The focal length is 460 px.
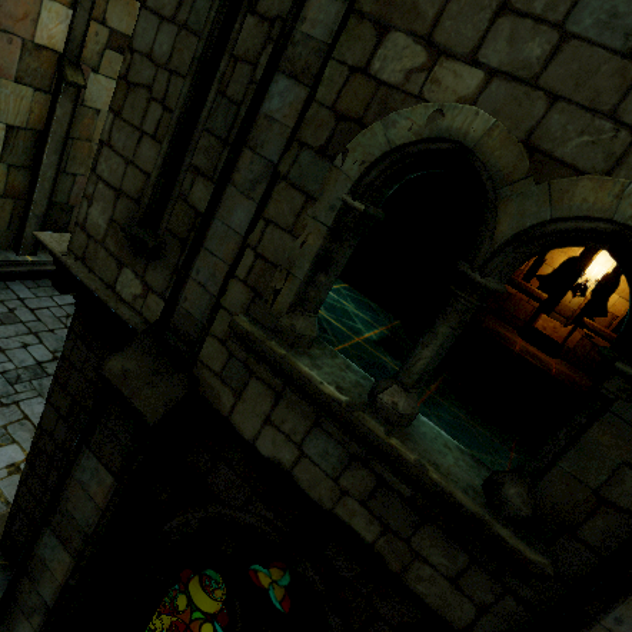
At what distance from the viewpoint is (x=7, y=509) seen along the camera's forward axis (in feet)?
25.6

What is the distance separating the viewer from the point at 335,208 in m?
3.27

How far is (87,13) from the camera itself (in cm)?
1160

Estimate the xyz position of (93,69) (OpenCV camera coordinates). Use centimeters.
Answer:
(-624, -690, 1256)

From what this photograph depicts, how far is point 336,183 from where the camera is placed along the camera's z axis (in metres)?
3.25

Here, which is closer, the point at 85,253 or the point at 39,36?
the point at 85,253

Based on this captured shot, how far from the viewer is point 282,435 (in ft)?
12.3

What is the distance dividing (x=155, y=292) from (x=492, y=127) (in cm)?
321

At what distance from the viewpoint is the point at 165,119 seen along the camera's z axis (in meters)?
4.06

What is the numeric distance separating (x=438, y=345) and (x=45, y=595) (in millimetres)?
4876

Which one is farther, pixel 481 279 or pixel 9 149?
pixel 9 149

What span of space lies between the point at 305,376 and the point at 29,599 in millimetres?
4280

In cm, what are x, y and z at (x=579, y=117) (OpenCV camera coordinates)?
(144, -109, 256)

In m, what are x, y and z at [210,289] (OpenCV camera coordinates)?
(-0.92, -0.23, 3.93)

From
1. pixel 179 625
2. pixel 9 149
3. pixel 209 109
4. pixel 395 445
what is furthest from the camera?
pixel 9 149

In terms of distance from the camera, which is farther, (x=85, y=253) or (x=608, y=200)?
(x=85, y=253)

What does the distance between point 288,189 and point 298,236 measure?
0.36 meters

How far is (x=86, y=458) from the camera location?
4.41m

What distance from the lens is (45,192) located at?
518 inches

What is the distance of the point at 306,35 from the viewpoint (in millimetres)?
3249

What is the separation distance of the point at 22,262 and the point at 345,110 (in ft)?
45.0

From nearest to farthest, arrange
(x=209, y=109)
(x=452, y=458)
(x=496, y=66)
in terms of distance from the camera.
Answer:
(x=496, y=66) < (x=452, y=458) < (x=209, y=109)

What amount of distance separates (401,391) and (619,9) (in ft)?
8.14
